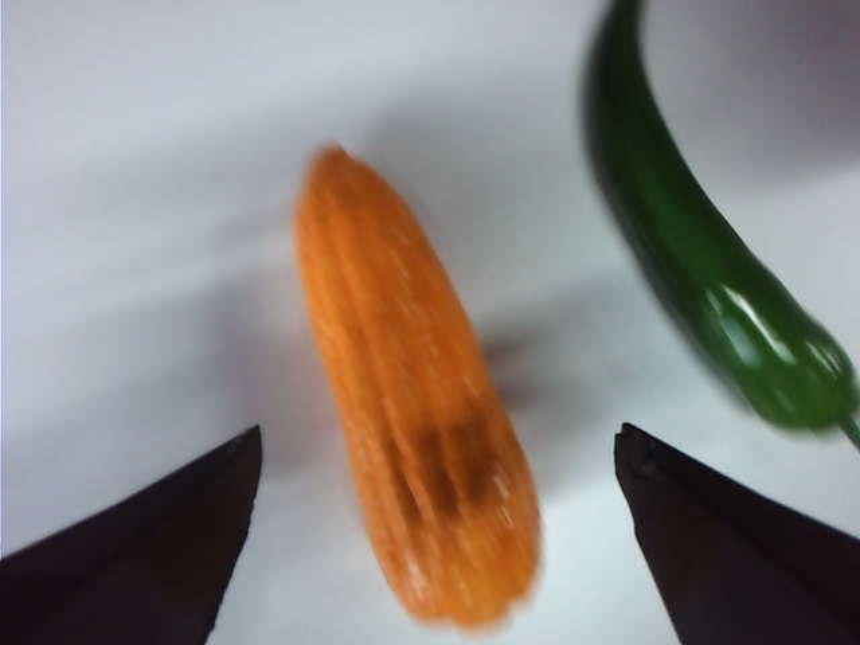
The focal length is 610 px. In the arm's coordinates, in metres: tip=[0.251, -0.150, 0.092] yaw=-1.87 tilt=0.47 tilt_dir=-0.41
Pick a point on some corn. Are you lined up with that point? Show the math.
Corn: at (411, 405)
Spot straight below the gripper: (435, 439)
Error right in the picture ≈ -0.006 m
Error up in the picture ≈ 0.008 m
Picture right, in the arm's axes = (cos(yaw), sin(yaw)) = (cos(-1.87), sin(-1.87)) = (-0.295, -0.956)
Picture up, in the arm's axes = (-sin(yaw), cos(yaw)) = (0.956, -0.295)
Move = error right × picture right + error up × picture up = -0.006 × (-0.295, -0.956) + 0.008 × (0.956, -0.295) = (0.009, 0.003) m
New position = tip + move = (0.251, -0.150) + (0.009, 0.003) = (0.260, -0.147) m
Distance to move = √(0.009² + 0.003²) = 0.009 m
Lined up (within 0.02 m)? 0.009 < 0.02, so yes
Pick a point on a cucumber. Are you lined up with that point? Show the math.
Cucumber: at (699, 254)
Spot straight below the gripper: (435, 439)
Error right in the picture ≈ 0.079 m
Error up in the picture ≈ 0.052 m
Picture right, in the arm's axes = (cos(yaw), sin(yaw)) = (cos(-1.87), sin(-1.87)) = (-0.295, -0.956)
Picture up, in the arm's axes = (-sin(yaw), cos(yaw)) = (0.956, -0.295)
Move = error right × picture right + error up × picture up = 0.079 × (-0.295, -0.956) + 0.052 × (0.956, -0.295) = (0.026, -0.091) m
New position = tip + move = (0.251, -0.150) + (0.026, -0.091) = (0.277, -0.241) m
Distance to move = √(0.026² + (-0.091)²) = 0.095 m
Lined up (within 0.02 m)? 0.095 ≥ 0.02, so no
